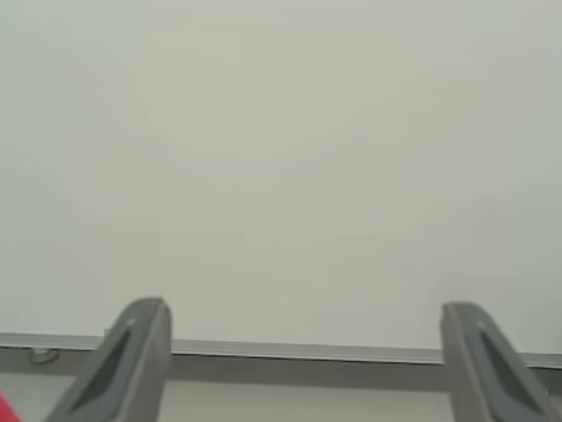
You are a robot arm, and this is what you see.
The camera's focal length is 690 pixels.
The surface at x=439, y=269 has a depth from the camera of 63.1 centimeters.
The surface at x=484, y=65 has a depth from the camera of 54.8 centimeters.
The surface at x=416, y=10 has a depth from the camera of 53.6 centimeters.
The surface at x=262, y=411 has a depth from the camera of 70.0 centimeters.
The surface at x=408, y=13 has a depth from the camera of 53.8 centimeters.
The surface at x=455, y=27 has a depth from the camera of 53.8 centimeters.
